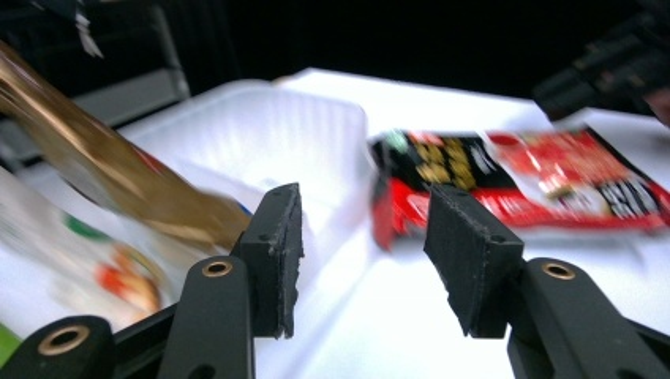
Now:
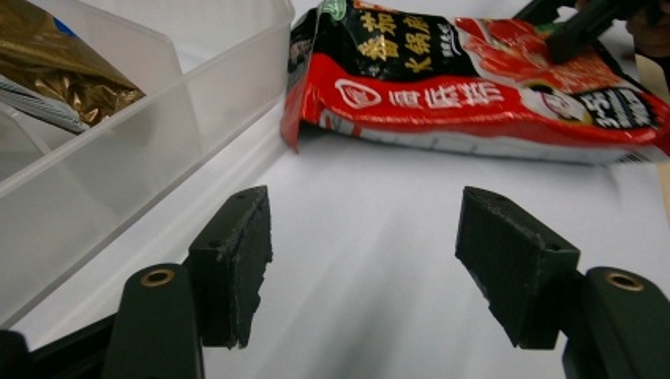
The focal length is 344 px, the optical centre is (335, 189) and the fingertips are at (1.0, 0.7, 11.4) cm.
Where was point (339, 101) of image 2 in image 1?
[413, 213]
